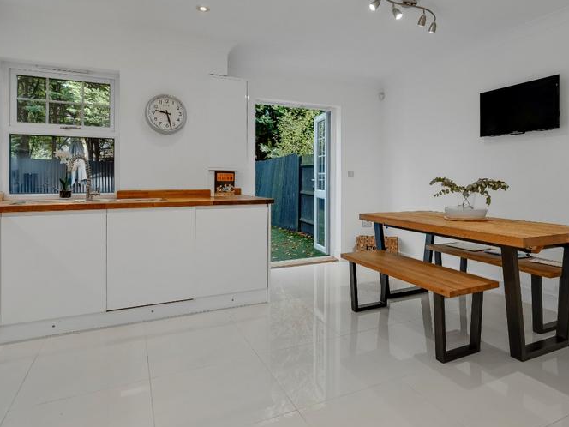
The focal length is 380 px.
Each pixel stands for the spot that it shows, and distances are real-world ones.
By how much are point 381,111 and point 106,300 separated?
416 cm

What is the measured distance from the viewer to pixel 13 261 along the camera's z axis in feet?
8.94

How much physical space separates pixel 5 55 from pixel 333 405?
3.53m

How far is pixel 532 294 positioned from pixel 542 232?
0.71m

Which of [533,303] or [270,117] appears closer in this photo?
[533,303]

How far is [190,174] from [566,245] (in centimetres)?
311

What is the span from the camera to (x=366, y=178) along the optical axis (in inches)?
209

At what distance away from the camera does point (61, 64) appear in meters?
3.31

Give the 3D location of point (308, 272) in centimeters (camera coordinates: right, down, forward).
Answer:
(31, 69, 459)

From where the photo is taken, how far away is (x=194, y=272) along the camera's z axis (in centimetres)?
319

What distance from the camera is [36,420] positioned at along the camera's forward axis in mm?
1903

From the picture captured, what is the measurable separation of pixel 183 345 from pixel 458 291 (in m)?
1.79

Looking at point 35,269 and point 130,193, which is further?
point 130,193

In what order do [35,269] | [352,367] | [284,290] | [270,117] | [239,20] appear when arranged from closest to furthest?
[352,367] → [35,269] → [239,20] → [284,290] → [270,117]

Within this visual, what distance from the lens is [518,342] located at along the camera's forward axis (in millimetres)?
2233

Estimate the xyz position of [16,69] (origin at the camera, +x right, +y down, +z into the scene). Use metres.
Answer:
(-2.25, -1.24, 3.37)

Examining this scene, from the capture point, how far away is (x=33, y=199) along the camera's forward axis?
136 inches

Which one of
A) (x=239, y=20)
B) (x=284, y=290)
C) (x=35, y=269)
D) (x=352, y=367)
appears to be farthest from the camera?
(x=284, y=290)

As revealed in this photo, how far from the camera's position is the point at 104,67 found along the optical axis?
3.39 m

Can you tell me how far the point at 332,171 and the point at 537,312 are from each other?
3.23 metres

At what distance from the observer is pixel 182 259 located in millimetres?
3151

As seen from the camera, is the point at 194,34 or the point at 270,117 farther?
the point at 270,117

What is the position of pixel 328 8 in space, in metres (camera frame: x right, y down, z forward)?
(0.37, -1.71, 3.01)
